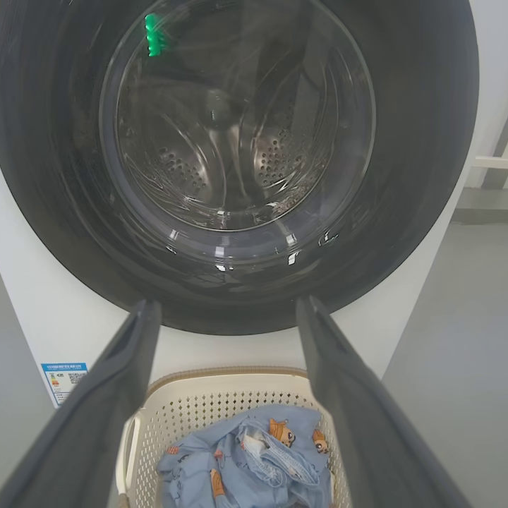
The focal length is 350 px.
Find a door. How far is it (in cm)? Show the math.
Position in the image: (41, 176)
Edge pixels: (1, 167), (462, 167)
Size in pixels = 462 − 1 = 461 px
Real size ≈ 47.7 cm
Distance = focal length × real size / size in pixels = 350 × 47.7 / 461 = 36.2 cm
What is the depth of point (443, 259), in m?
1.122
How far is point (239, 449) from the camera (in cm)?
45.2
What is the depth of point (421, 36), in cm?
31.5
